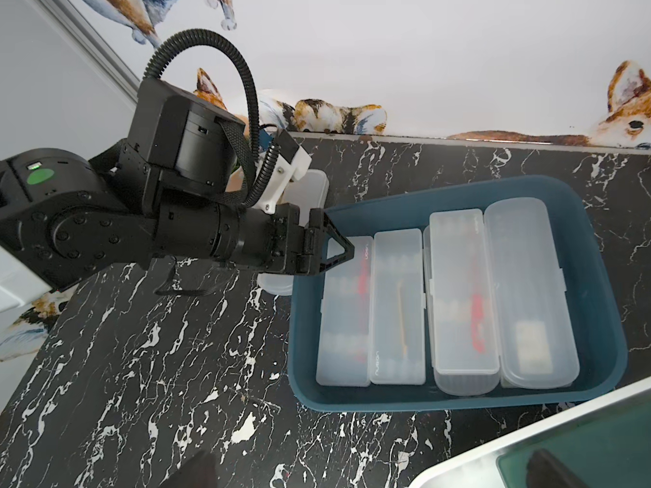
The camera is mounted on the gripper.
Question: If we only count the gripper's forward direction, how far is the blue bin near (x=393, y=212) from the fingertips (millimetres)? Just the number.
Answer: 380

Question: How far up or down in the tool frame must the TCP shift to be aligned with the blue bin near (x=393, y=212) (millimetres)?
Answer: 34 down

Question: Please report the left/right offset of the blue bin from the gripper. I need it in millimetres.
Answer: 27 to the right

